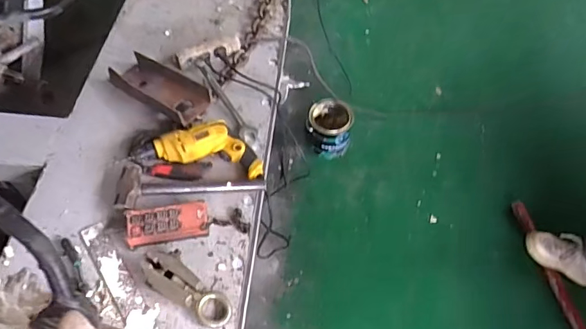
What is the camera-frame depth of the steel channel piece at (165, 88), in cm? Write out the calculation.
Edges: (109, 67), (198, 116)
Physical size parallel to the image plane ≈ 25.7 cm
Size in the image = √((198 - 109)² + (116 - 67)²) = 102 px
Focal length ≈ 450 px
Distance = focal length · physical size / size in the image = 450 · 25.7 / 102 = 113.4 cm
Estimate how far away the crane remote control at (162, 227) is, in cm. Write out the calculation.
Edges: (126, 229), (209, 219)
Physical size parallel to the image plane ≈ 17.3 cm
Size in the image = √((209 - 126)² + (229 - 219)²) = 84 px
Distance = focal length · physical size / size in the image = 450 · 17.3 / 84 = 92.7 cm
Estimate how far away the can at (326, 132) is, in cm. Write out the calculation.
Edges: (329, 97), (329, 158)
Physical size parallel to the image plane ≈ 23.3 cm
Size in the image = 158 - 97 = 61 px
Distance = focal length · physical size / size in the image = 450 · 23.3 / 61 = 171.9 cm
